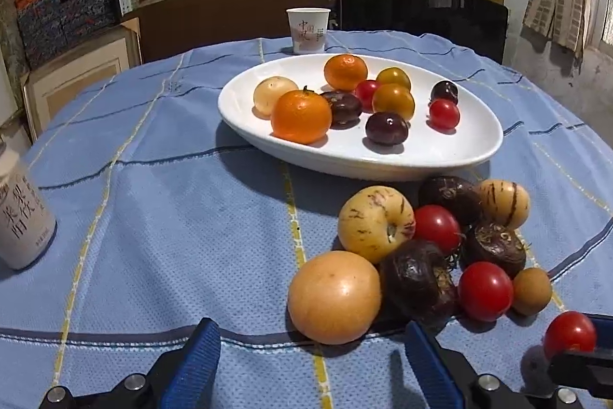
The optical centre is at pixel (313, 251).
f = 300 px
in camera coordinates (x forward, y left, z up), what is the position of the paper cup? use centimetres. (38.7, 0.4, 34.6)
